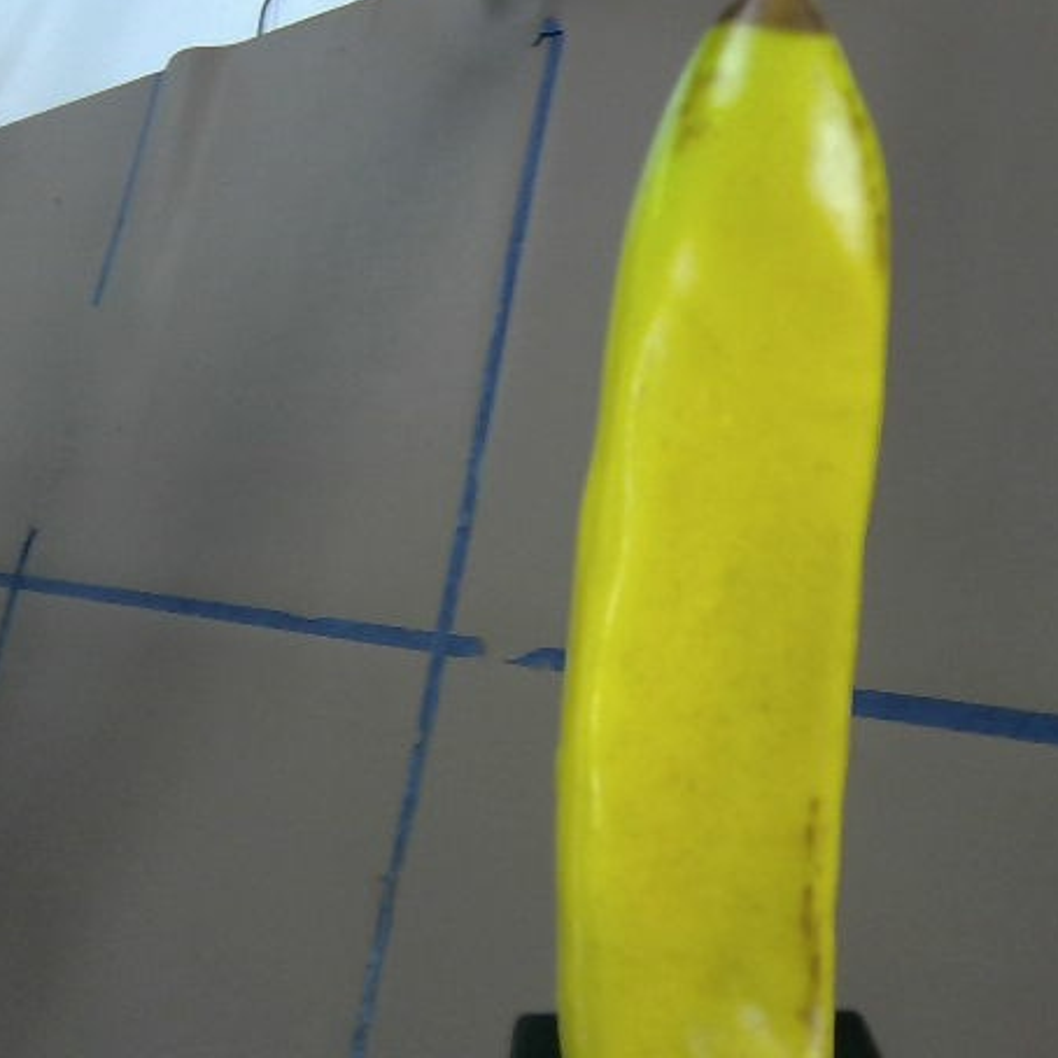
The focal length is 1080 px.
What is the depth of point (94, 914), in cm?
59.9
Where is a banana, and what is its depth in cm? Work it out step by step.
Position in the image: (735, 457)
Endpoints: (582, 509), (866, 532)
Apparent span = √((866 − 582)² + (532 − 509)²) = 285 px
Real span ≈ 3.0 cm
Distance from the camera = focal length × real span / apparent span = 1080 × 3.0 / 285 = 11.4 cm
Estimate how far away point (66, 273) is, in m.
0.825
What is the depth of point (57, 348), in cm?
80.2
